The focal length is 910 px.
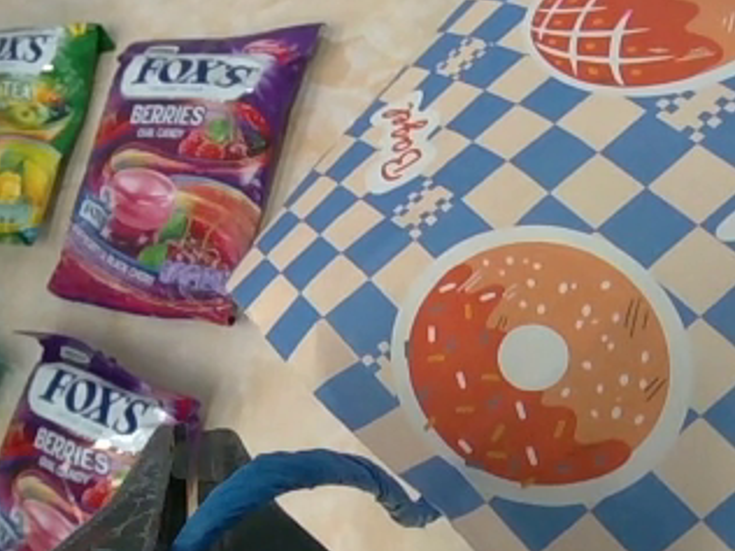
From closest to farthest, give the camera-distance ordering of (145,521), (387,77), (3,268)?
(145,521), (387,77), (3,268)

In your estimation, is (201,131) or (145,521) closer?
(145,521)

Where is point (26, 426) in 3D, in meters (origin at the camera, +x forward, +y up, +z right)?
(0.463, -0.081, -0.181)

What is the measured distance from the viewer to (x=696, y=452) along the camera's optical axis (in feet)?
0.523

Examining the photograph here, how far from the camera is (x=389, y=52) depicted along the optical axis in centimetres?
46.5

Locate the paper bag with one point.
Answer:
(689, 215)

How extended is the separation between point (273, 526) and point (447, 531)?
303 millimetres

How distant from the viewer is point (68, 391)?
18.07 inches

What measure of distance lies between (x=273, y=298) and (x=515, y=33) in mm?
81

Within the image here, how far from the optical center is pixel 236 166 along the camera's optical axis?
0.458 metres

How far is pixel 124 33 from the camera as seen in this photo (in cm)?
55.8

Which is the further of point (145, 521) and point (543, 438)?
point (543, 438)

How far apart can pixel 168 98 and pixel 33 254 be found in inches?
5.53

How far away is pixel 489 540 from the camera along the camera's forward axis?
16.2cm

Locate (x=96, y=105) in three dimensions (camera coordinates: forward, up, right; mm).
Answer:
(548, 105, -167)

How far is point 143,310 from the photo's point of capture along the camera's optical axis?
0.471m

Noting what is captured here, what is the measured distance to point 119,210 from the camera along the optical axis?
0.481 m

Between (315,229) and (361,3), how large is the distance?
30.6 cm
